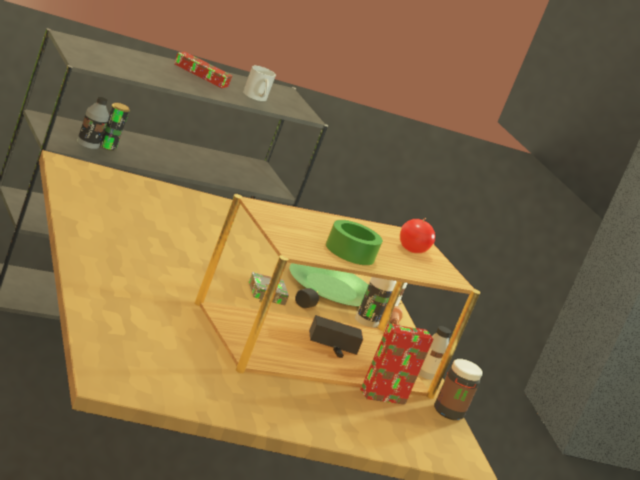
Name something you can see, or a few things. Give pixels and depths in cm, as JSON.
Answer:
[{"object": "bottle", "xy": [374, 302], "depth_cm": 371.6}]

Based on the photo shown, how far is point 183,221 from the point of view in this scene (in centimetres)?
391.7

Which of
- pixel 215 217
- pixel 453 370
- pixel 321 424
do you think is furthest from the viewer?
pixel 215 217

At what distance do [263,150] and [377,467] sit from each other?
4.04 metres

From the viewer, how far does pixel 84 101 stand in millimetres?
6846

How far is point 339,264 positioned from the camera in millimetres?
3283

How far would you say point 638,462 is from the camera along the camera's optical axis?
5442 mm

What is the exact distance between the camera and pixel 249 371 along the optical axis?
330.5cm

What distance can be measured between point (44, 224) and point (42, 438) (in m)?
0.80

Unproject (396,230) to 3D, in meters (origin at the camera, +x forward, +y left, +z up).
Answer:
(3.592, -0.167, 0.021)

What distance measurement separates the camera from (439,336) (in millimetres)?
3568

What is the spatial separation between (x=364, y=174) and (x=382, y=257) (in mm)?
3917

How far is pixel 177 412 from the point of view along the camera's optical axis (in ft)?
9.99

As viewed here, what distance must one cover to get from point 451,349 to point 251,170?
1.81 meters

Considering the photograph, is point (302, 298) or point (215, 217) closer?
point (302, 298)

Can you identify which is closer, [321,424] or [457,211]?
[321,424]

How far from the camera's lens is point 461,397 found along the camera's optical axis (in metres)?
3.42

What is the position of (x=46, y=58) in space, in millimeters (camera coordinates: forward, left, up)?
(7183, 1191, 790)
